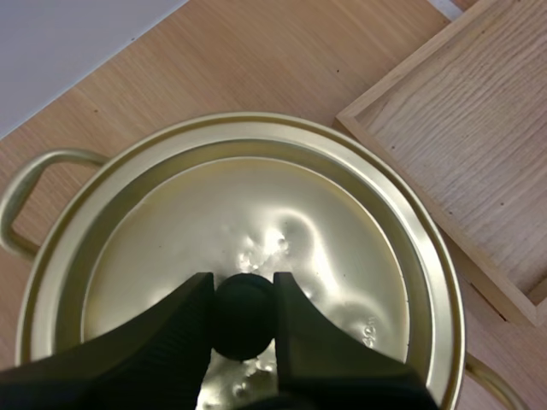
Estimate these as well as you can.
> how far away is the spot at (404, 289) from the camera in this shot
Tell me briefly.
Looking through the camera, the spot at (404, 289) is about 138 mm away.
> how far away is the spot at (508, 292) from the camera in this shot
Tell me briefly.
Looking through the camera, the spot at (508, 292) is about 178 mm away.
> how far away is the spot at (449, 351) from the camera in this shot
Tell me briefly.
Looking through the camera, the spot at (449, 351) is about 128 mm away.
